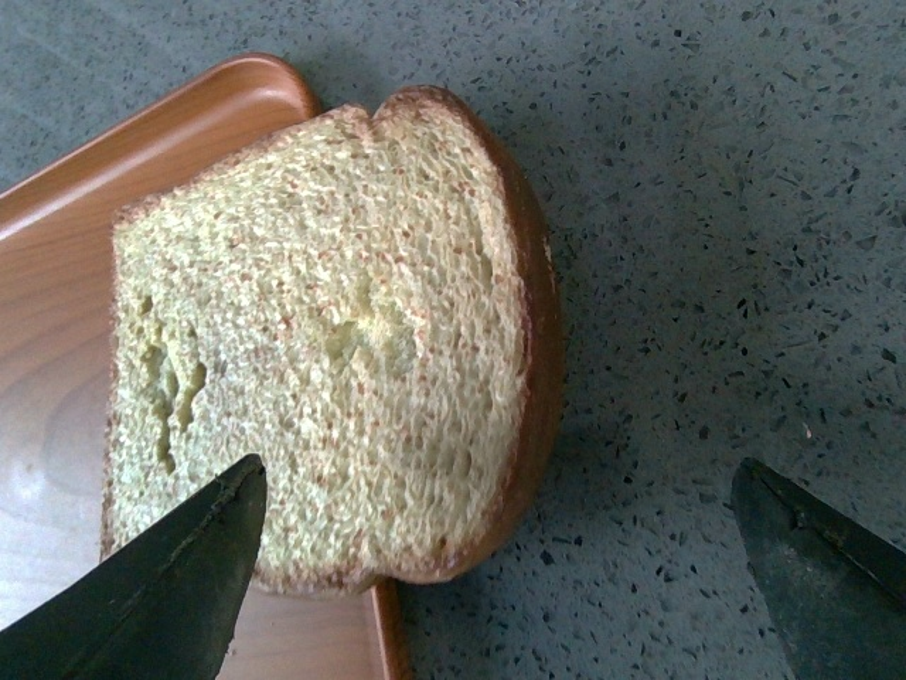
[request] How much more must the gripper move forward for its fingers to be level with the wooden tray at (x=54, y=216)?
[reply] Around 148 millimeters forward.
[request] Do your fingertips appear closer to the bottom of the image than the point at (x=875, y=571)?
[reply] No.
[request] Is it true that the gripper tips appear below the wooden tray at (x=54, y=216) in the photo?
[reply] Yes.
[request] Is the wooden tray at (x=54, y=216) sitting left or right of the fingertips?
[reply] For the wooden tray at (x=54, y=216), it's left.
